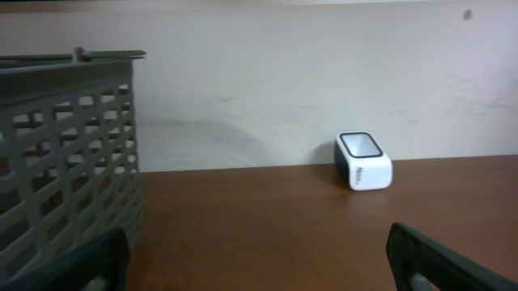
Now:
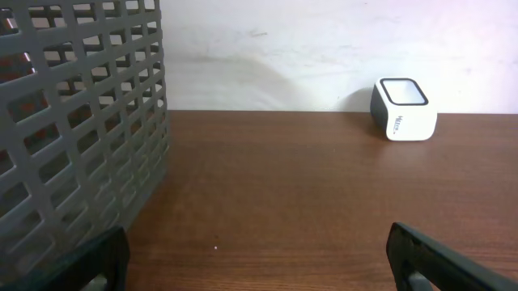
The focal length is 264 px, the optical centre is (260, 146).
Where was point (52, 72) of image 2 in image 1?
[29, 167]
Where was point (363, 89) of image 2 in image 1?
[326, 143]
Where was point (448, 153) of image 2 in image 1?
[406, 199]
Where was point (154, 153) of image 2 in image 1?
[125, 224]
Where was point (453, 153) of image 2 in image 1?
[411, 199]
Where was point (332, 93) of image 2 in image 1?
[298, 148]
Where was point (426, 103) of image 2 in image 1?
[381, 154]
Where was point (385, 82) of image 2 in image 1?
[344, 137]
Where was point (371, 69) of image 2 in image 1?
[329, 125]
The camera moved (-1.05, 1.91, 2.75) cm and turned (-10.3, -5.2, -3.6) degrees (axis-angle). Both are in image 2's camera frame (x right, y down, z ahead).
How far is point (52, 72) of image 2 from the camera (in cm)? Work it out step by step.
Same point in image 1: (29, 167)
Lens distortion: small
Corrected for the turn = (29, 167) rotated by (10.3, 5.2, 3.6) degrees = (68, 107)
Parallax in y = 107 − 72 = 35 px
Pixels from centre = 107 − 146 = -39 px
Depth = (focal length × move down − pixels from centre × move ahead) ÷ parallax = (264 × 1.91 − (-39) × 2.75) ÷ 35 = (504.24 − (-107.25)) ÷ 35 = 611.49 ÷ 35 = 17.5 cm
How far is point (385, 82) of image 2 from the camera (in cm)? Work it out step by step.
Same point in image 1: (344, 137)
Lens distortion: small
Corrected for the turn = (344, 137) rotated by (10.3, 5.2, 3.6) degrees = (375, 94)
Parallax in y = 94 − 82 = 12 px
Pixels from centre = 94 − 146 = -52 px
Depth = (focal length × move down − pixels from centre × move ahead) ÷ parallax = (264 × 1.91 − (-52) × 2.75) ÷ 12 = (504.24 − (-143)) ÷ 12 = 647.24 ÷ 12 = 53.9 cm
